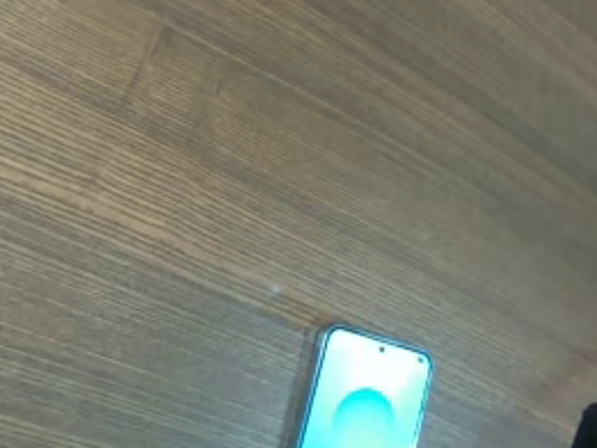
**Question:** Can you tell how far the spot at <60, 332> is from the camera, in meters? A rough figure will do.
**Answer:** 0.31 m, roughly.

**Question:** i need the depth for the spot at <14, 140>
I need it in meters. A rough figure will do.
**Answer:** Approximately 0.30 m.

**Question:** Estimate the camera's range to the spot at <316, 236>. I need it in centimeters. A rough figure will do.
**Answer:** Roughly 38 cm from the viewpoint.

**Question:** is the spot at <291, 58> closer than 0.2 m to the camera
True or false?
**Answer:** false

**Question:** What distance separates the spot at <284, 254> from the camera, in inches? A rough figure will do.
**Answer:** 14 in.

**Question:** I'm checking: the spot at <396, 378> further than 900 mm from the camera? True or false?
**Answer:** false

